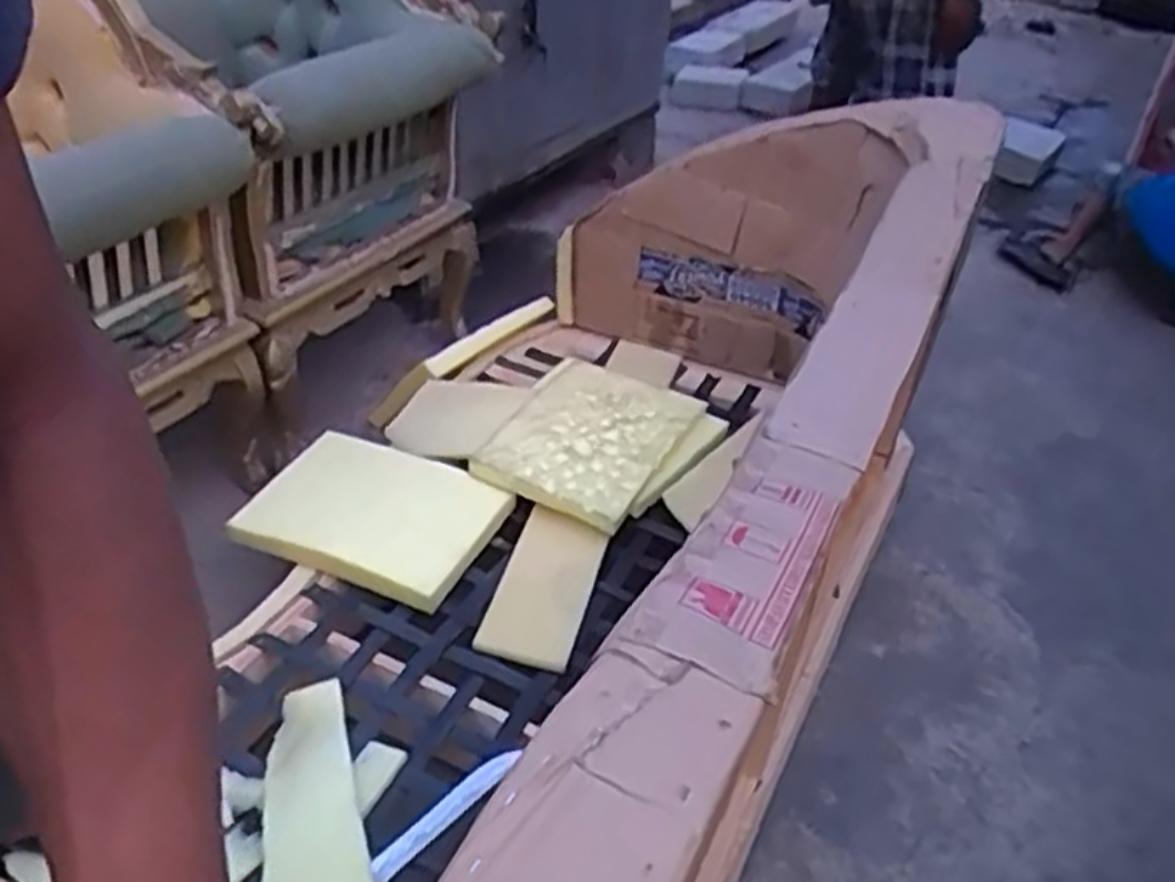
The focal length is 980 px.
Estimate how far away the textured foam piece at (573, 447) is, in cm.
157.6
